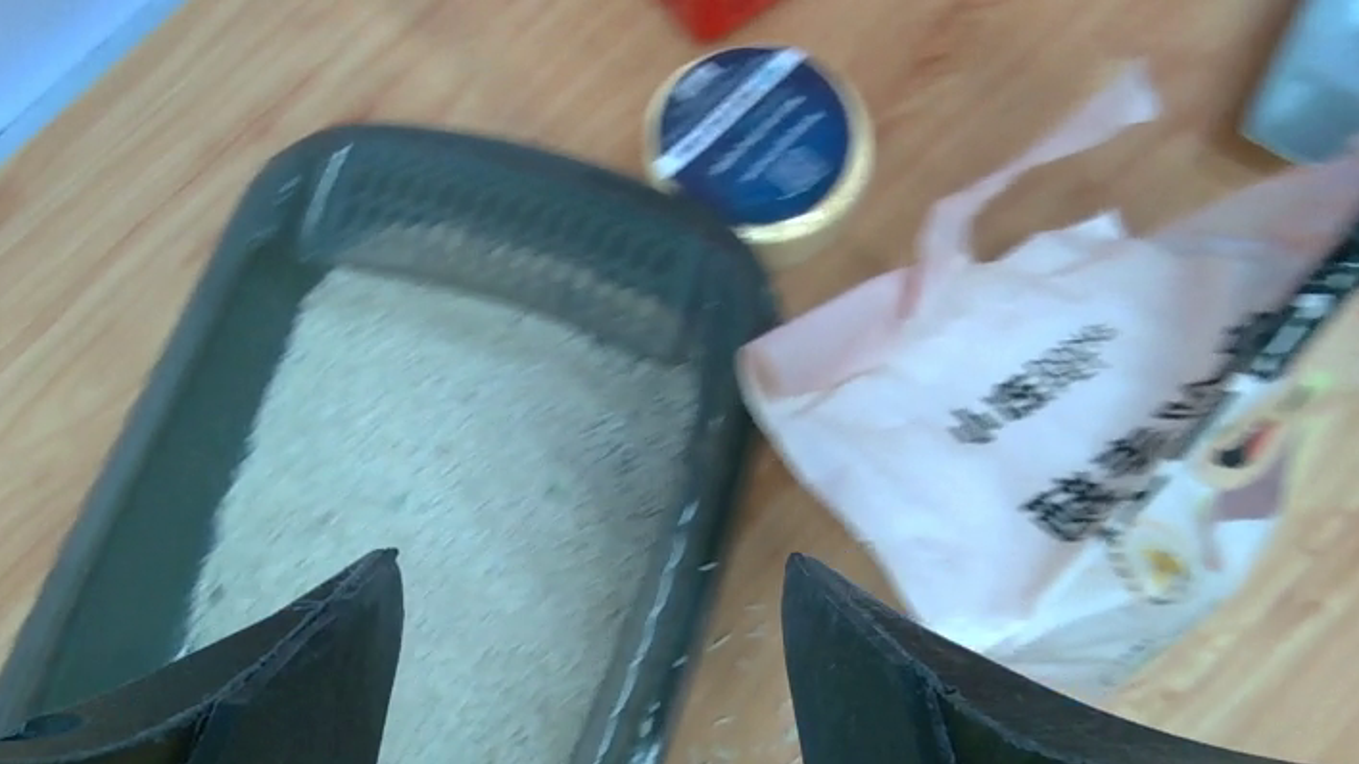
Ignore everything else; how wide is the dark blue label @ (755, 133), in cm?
Something like 9.3 centimetres.

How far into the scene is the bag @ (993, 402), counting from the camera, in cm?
About 27.9 centimetres from the camera.

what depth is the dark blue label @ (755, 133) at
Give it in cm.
Its depth is about 39.2 centimetres.

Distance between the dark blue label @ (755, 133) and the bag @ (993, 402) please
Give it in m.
The distance is about 0.186 metres.

